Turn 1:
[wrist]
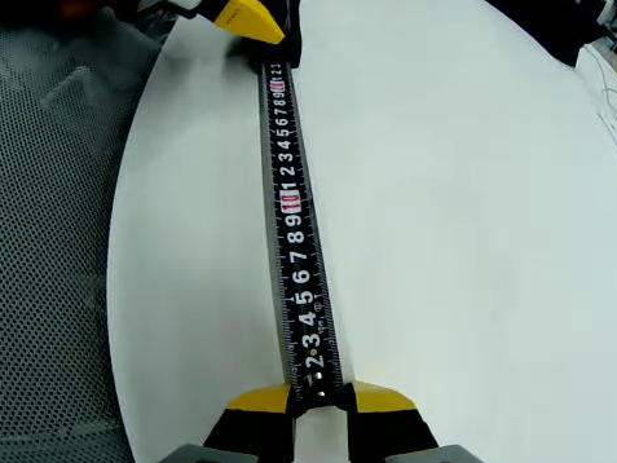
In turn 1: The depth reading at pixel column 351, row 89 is 18.6 centimeters.
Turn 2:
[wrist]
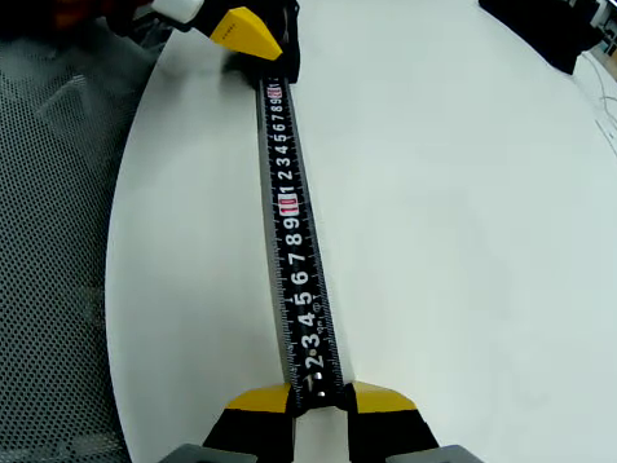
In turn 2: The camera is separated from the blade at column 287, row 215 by 13.9 centimeters.
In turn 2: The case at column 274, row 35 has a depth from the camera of 15.9 centimeters.
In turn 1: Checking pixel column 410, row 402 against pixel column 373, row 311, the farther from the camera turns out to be pixel column 373, row 311.
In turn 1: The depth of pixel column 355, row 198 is 15.3 centimeters.
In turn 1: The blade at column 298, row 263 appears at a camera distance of 12.8 centimeters.
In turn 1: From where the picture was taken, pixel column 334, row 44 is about 21.2 centimeters away.
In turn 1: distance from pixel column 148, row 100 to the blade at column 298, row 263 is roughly 21.4 centimeters
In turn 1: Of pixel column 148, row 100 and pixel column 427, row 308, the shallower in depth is pixel column 427, row 308.
